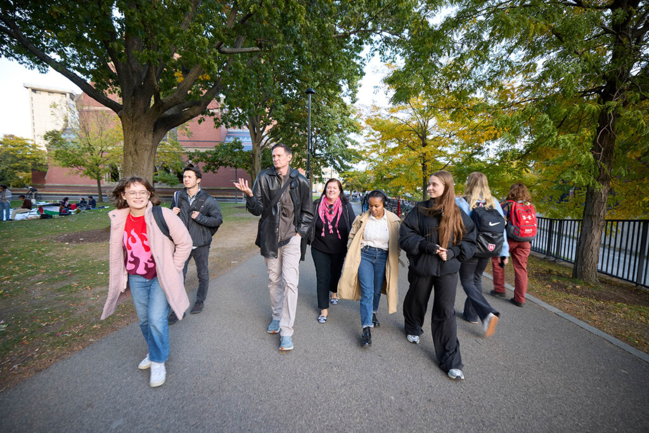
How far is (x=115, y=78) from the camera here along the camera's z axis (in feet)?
33.0

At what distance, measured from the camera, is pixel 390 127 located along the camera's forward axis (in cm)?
1268

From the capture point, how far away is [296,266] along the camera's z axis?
133 inches

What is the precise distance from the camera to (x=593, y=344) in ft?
11.4

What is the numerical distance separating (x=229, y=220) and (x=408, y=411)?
15.7 m

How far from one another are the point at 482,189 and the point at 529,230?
1.51 m

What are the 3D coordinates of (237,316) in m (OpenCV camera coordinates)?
(-1.23, 1.42, 4.06)

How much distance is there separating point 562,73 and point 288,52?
643 cm

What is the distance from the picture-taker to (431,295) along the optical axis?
5.25 meters

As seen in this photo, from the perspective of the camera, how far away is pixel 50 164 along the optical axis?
31172 mm

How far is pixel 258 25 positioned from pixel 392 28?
4.19 metres

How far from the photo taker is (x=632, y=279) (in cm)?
639

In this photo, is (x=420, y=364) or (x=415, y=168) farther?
(x=415, y=168)

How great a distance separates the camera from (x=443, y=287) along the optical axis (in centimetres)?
294

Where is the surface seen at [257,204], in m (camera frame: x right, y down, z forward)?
(-0.74, -0.13, 3.16)

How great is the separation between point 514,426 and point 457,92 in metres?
6.53

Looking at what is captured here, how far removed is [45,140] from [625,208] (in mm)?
33329

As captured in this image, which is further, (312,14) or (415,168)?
(415,168)

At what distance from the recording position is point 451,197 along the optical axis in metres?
2.86

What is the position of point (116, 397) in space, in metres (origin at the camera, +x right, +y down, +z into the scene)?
(-1.73, 1.50, 2.39)

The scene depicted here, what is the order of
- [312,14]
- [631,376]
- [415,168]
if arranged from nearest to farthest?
[631,376], [312,14], [415,168]

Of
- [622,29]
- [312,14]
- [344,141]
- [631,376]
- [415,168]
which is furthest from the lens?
[344,141]
